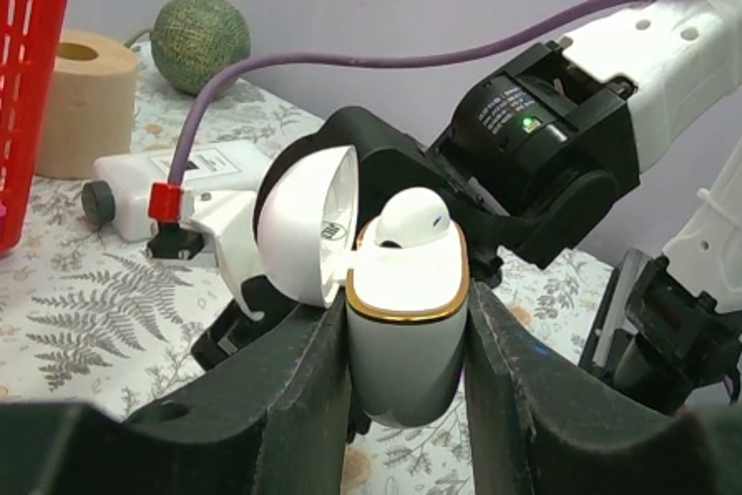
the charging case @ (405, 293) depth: 0.117 m
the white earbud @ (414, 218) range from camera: 0.137 m
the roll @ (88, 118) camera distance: 0.571 m
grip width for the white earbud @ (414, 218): 0.015 m
